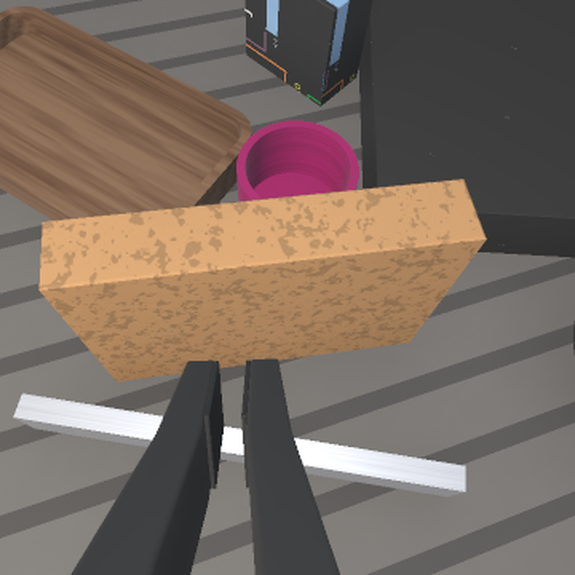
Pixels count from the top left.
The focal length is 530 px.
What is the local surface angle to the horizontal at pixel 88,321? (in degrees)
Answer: 90 deg
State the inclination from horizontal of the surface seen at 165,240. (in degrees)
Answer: 0 deg
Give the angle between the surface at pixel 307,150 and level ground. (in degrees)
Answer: 90 deg
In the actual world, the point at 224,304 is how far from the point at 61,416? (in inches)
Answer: 3.5 inches
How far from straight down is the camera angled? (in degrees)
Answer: 26 deg
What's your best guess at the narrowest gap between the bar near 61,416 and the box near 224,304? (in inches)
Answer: 0.6 inches
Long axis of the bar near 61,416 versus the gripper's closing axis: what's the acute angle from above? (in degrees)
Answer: 10 deg
